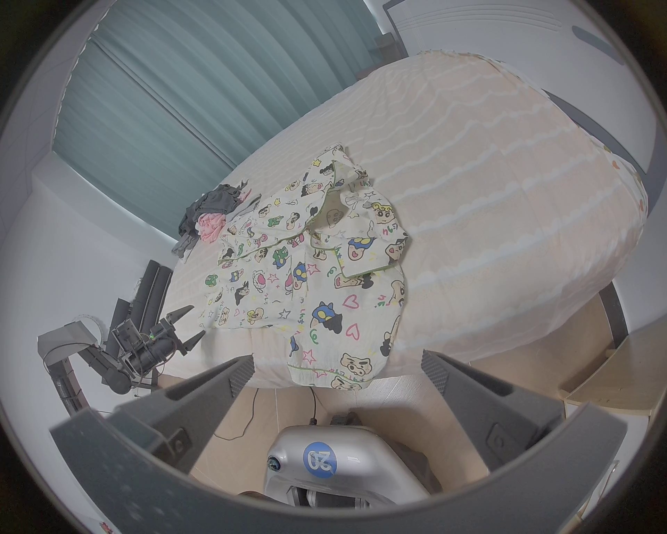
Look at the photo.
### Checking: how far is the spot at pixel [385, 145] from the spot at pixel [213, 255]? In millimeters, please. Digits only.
697

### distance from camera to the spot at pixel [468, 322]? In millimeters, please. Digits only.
180

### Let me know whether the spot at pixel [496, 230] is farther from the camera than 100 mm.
Yes

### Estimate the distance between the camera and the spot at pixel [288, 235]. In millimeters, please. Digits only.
381

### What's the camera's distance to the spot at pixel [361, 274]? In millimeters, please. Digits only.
245

